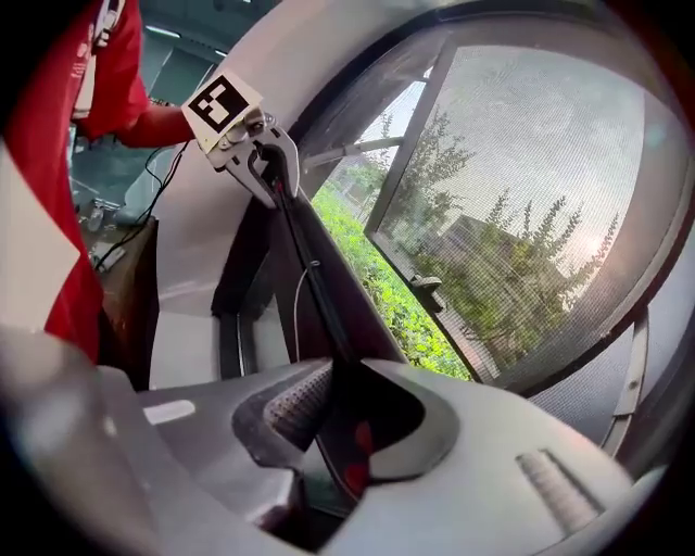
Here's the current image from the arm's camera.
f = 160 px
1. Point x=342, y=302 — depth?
12.5 centimetres
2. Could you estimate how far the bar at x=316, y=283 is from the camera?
13.6 centimetres
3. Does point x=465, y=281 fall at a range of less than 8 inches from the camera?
no
